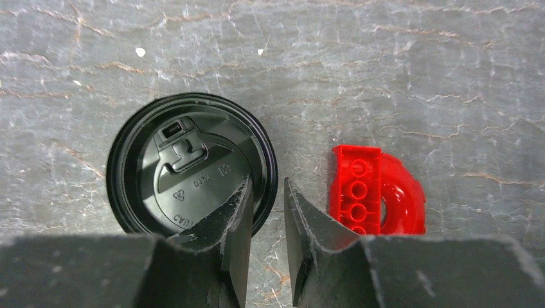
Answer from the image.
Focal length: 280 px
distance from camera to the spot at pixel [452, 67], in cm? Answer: 24.0 cm
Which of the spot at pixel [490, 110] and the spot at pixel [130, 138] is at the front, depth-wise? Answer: the spot at pixel [130, 138]
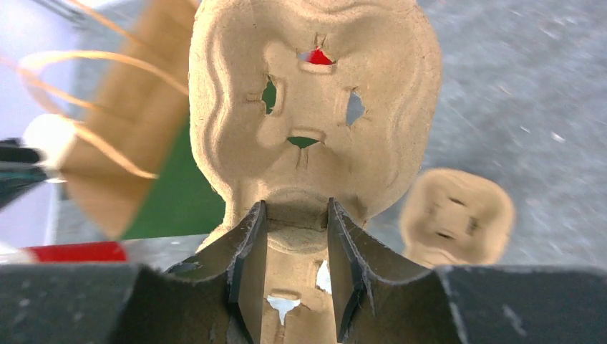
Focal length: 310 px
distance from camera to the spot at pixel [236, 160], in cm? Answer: 14.9 cm
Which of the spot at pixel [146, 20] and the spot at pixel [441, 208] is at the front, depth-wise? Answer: the spot at pixel [146, 20]
